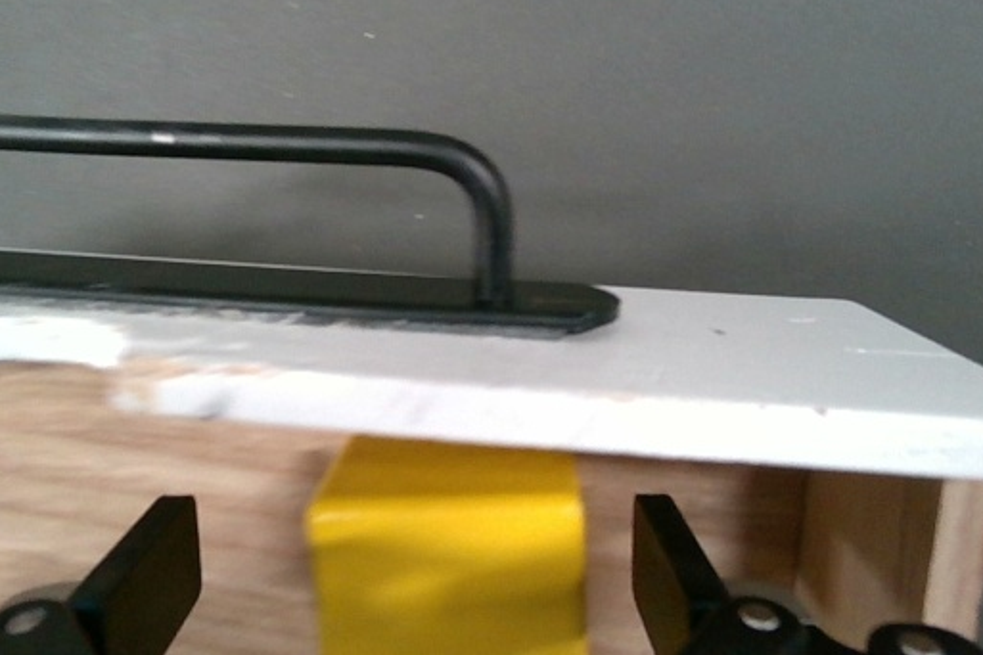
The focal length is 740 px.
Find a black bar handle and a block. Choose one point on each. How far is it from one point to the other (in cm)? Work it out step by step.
Black bar handle: at (434, 152), depth ≈ 13.4 cm
Block: at (447, 544), depth ≈ 13.4 cm
Gap in the image plane ≈ 7.1 cm
Depth gap = 13.4 − 13.4 = 0.0 cm
Distance = √(gap in the image plane² + depth gap²) = √(7.1² + 0.0²) = 7.1 cm
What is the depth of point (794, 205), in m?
0.280
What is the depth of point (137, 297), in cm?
14.2
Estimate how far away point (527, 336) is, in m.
0.131
